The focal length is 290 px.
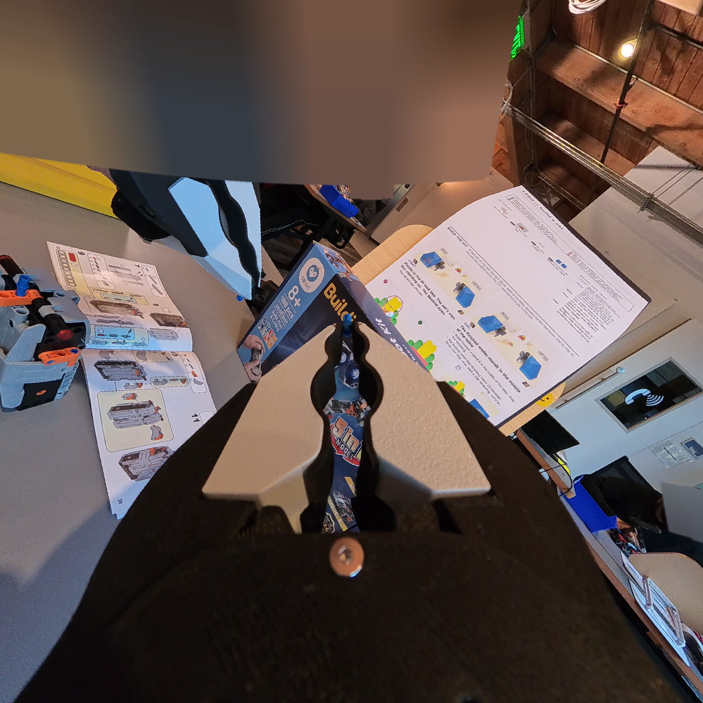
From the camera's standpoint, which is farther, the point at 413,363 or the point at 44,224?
the point at 44,224

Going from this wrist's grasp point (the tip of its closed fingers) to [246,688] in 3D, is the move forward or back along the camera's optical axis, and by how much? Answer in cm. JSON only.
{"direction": "back", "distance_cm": 11.5}

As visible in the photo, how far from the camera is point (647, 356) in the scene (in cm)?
333.3

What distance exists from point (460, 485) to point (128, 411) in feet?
1.166

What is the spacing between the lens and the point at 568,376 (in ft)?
1.277

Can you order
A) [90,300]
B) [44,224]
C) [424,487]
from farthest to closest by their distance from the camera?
[44,224] → [90,300] → [424,487]

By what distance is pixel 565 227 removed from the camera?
0.502 meters

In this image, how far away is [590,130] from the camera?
160.01 inches

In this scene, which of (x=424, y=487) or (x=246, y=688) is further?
(x=424, y=487)

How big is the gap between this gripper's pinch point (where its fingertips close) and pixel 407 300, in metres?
0.323

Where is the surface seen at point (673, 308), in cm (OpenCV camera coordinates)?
(354.0, -47.6, 323.9)

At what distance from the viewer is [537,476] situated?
0.067 m

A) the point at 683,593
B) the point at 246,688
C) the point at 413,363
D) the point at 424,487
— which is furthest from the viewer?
the point at 683,593

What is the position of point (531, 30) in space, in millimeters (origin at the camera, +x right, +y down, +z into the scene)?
(1953, -3489, 3207)

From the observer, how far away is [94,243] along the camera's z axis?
43.1 centimetres

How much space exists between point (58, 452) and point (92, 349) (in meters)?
0.118

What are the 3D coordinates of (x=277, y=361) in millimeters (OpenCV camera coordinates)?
(-107, 14, 424)

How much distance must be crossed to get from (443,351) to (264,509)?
1.327ft

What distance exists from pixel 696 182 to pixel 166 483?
5247 mm

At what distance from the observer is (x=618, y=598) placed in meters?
1.235

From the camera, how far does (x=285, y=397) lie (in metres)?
0.090

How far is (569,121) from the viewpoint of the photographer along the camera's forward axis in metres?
4.252

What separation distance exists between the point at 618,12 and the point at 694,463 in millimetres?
4463

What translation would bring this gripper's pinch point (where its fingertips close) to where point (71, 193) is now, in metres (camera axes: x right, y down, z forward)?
(-0.411, -0.220, 0.282)

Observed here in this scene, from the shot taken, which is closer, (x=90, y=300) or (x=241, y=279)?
(x=241, y=279)

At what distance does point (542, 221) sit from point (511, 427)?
0.345 m

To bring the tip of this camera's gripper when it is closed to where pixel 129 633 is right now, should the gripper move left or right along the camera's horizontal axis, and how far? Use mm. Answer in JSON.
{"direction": "left", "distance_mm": 30}
